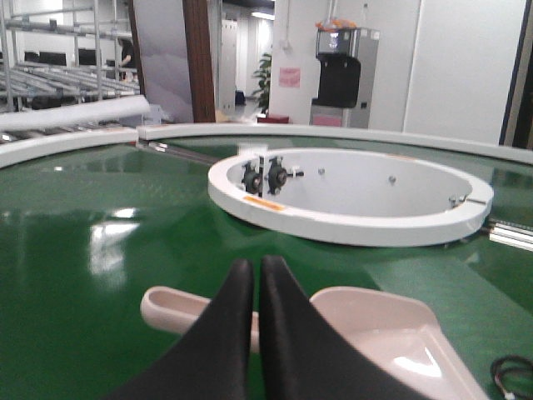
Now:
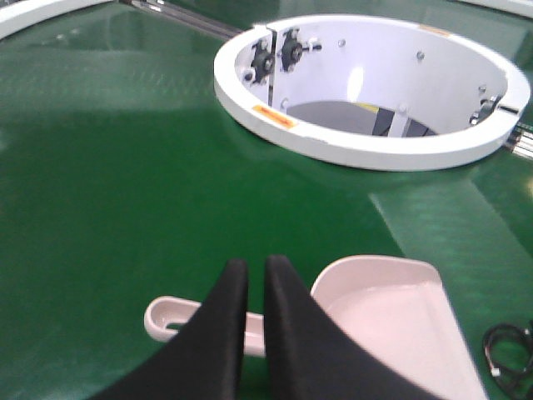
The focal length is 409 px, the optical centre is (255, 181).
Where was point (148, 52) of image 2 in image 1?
[148, 173]
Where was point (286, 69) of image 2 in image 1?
[272, 192]
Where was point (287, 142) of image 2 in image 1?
[277, 224]
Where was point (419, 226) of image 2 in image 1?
[410, 286]
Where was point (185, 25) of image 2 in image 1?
[182, 158]
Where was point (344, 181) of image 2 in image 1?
[333, 254]
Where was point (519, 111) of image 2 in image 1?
[486, 203]
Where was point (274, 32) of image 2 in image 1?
[261, 157]
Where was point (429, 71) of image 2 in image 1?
[402, 191]
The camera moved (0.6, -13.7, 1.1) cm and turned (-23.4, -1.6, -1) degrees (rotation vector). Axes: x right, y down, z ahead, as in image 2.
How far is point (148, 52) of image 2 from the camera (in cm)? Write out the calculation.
Match in image 1: (148, 173)
Lens distortion: small
Without the rotation = (148, 173) rotated by (23.4, 1.6, 1) degrees = (152, -7)
Shift in y = -7 - 52 = -59 px
Pixels from centre = -7 - 181 = -188 px
Depth = (focal length × move down - pixels from centre × move ahead) / shift = (409 × (-13.7) - (-188) × 1.1) / (-59) = (-5603.3 - (-206.8)) / (-59) = -5396.5 / (-59) = 91.5 cm
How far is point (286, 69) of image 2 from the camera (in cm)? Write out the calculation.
Match in image 1: (272, 192)
Lens distortion: small
Without the rotation = (272, 192) rotated by (23.4, 1.6, 1) degrees = (287, 17)
Shift in y = 17 - 69 = -52 px
Pixels from centre = 17 - 181 = -164 px
Depth = (focal length × move down - pixels from centre × move ahead) / shift = (409 × (-13.7) - (-164) × 1.1) / (-52) = (-5603.3 - (-180.4)) / (-52) = -5422.9 / (-52) = 104.3 cm
